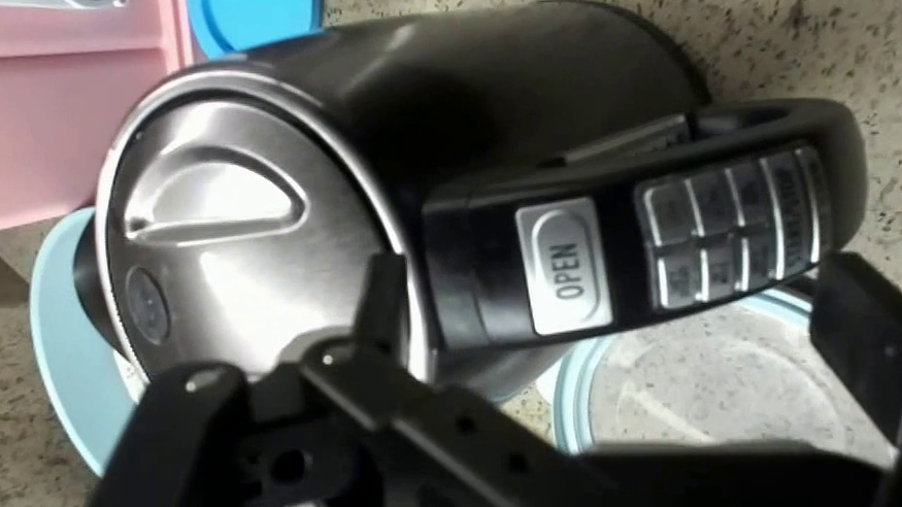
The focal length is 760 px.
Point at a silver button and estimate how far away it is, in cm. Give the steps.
Location: (678, 266)
Edges: (677, 250), (681, 307)
Span in pixels = √((681 − 677)² + (307 − 250)²) = 57 px
Physical span ≈ 1.3 cm
Distance from the camera = focal length × physical span / span in pixels = 760 × 1.3 / 57 = 17.3 cm
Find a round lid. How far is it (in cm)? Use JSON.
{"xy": [243, 237], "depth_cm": 19.0}
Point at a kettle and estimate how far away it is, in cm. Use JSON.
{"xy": [495, 142], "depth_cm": 20.4}
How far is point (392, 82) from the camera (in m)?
0.197
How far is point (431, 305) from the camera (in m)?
0.174
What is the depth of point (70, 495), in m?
0.539
